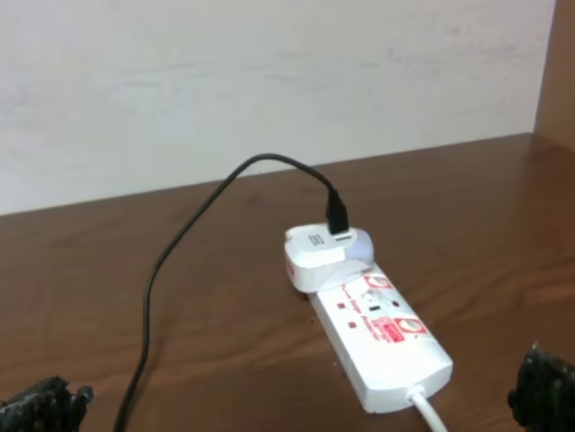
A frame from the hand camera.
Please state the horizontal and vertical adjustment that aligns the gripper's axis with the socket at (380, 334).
6.9 cm right, 11.1 cm down
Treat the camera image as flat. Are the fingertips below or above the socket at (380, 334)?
Below
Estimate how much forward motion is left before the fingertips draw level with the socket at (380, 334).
About 17.7 cm
